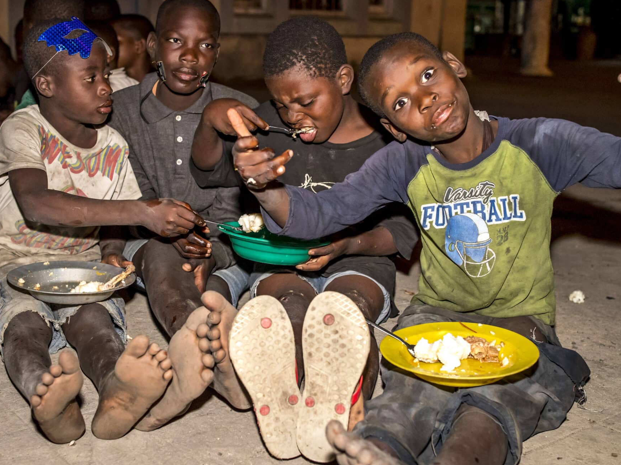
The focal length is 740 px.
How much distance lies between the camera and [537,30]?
1413cm

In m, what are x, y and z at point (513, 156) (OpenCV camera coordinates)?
(0.59, -0.22, 2.18)

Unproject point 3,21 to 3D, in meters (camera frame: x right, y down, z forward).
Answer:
(-3.83, -2.64, 9.07)

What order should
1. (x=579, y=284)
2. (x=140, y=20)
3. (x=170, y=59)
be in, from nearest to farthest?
(x=170, y=59)
(x=579, y=284)
(x=140, y=20)

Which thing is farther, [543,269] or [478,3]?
[478,3]

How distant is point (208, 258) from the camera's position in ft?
9.08

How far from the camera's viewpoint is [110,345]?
2.28m

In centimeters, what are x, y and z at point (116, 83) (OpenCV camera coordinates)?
(-92, -71, 348)

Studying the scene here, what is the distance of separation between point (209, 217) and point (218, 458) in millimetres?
1183

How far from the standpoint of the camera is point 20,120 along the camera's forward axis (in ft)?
8.52

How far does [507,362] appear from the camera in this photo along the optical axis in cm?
196

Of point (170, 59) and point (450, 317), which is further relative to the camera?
point (170, 59)

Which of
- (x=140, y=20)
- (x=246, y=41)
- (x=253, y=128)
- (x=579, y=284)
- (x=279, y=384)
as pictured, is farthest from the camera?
(x=246, y=41)

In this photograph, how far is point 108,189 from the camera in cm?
275

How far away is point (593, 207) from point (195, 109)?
2.98 m

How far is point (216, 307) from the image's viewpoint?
77.7 inches

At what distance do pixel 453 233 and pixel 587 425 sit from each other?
0.69 meters

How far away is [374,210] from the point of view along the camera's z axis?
2.42 meters

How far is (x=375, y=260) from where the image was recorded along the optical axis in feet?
8.67

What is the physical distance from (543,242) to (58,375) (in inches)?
55.7

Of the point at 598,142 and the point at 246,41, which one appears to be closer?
the point at 598,142

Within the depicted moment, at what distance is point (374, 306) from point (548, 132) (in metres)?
0.77

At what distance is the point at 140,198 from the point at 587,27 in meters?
19.2
